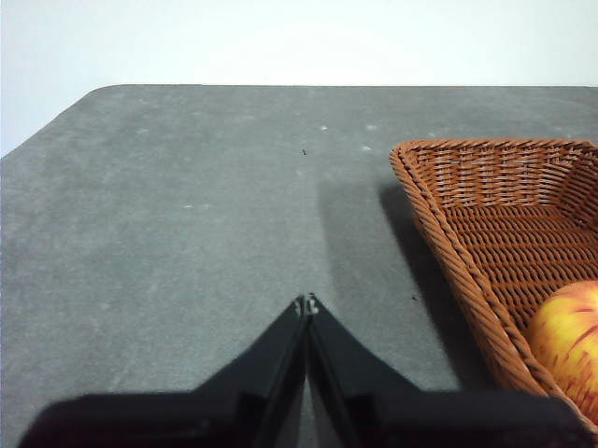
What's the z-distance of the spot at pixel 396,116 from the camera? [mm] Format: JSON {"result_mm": 610}
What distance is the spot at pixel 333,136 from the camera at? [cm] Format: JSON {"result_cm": 54.1}
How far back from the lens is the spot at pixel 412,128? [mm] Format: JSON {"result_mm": 573}
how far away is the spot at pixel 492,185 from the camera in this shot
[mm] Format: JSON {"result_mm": 388}
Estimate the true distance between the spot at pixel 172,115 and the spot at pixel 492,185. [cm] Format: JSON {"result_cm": 43.0}
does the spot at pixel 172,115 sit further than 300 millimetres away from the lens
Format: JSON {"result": true}
